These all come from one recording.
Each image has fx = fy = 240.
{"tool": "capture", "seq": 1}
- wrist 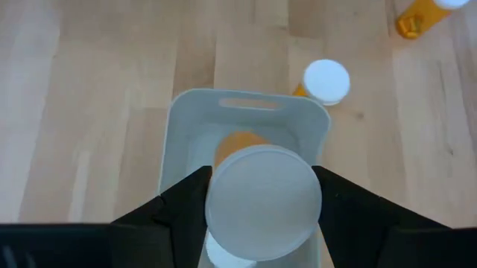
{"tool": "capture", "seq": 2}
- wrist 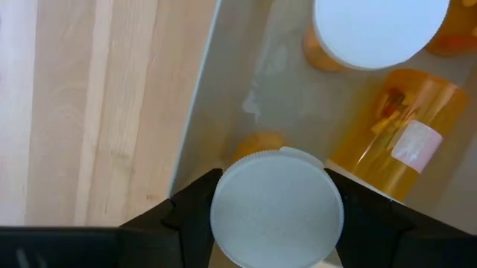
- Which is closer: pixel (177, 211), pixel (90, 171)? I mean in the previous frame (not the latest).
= pixel (177, 211)
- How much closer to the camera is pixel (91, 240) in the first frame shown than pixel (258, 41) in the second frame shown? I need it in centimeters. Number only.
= 12.8
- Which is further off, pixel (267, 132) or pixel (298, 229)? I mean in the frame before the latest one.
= pixel (267, 132)
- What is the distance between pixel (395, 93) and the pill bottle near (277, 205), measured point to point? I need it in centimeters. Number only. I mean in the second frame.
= 10.5
